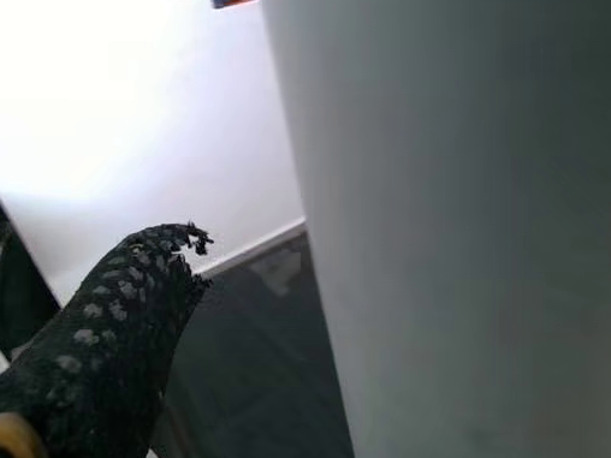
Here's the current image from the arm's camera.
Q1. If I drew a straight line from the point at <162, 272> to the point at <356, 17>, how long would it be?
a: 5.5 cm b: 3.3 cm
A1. a: 5.5 cm

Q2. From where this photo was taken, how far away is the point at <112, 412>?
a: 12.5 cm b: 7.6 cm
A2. b: 7.6 cm

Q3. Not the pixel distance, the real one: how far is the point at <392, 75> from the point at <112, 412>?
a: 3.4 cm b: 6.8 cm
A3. b: 6.8 cm

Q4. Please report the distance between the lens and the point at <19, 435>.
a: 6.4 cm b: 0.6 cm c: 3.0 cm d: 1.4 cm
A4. a: 6.4 cm

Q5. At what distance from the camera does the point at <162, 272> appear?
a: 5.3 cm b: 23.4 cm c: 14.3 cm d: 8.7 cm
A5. d: 8.7 cm

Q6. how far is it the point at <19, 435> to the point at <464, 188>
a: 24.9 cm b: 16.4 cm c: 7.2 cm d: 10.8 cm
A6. c: 7.2 cm

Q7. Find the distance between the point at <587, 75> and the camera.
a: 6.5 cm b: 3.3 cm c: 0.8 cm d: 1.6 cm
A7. a: 6.5 cm

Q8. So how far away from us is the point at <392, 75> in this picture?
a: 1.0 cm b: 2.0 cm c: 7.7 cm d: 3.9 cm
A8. c: 7.7 cm

